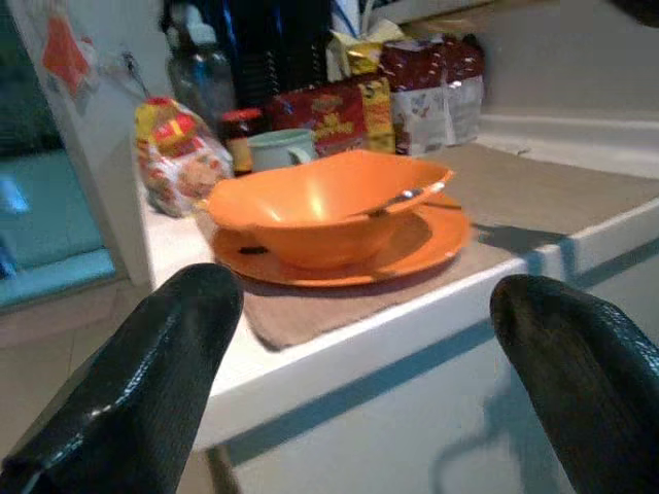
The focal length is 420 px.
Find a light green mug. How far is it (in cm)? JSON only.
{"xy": [280, 148], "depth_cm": 46.6}
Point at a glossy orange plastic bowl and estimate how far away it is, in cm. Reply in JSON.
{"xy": [296, 210], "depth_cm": 39.4}
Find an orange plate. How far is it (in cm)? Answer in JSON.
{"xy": [434, 236], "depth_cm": 34.4}
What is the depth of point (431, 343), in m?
0.289
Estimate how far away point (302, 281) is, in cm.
28.9
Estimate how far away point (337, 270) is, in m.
0.310
